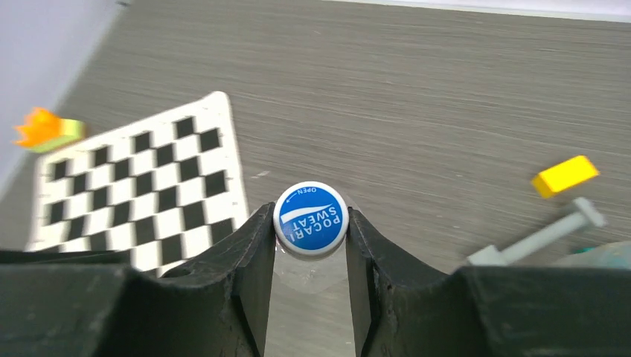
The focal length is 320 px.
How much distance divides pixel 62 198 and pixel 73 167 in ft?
0.173

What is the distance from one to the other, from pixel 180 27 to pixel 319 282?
52.1cm

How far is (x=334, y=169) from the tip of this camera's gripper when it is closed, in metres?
0.278

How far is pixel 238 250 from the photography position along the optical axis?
0.306 feet

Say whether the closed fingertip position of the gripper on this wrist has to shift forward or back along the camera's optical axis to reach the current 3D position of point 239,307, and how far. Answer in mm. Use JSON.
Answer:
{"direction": "back", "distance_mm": 72}

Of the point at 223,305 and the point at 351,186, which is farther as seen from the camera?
the point at 351,186

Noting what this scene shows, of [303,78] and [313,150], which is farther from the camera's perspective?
[303,78]

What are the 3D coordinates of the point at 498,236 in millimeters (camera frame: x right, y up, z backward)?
(202, -64, -357)

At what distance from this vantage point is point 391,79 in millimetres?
460

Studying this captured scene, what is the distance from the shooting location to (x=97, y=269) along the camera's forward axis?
1.37 inches

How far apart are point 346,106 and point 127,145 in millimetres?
349

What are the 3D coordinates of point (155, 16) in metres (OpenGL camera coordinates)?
(-0.313, 0.314, -0.615)

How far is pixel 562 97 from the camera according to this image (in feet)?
1.320

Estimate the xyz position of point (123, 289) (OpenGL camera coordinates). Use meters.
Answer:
(-0.023, -0.013, -0.037)

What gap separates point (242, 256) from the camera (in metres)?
0.089

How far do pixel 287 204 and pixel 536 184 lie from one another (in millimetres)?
352

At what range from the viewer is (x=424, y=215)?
381 mm

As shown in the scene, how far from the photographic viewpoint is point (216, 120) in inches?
19.33

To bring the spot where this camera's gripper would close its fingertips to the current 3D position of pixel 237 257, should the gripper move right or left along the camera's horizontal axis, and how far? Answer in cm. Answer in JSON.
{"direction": "left", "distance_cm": 1.9}

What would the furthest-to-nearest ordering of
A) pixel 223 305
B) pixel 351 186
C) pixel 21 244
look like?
pixel 21 244 > pixel 351 186 > pixel 223 305

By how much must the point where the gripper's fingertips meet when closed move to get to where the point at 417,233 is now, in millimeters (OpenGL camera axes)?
(119, -47, -225)

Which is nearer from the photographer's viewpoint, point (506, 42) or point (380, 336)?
point (380, 336)

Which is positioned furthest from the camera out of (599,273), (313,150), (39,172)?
(39,172)

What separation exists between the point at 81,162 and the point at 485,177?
1.953ft

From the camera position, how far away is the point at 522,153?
0.386 meters

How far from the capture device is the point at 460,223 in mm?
370

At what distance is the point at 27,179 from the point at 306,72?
48.7 cm
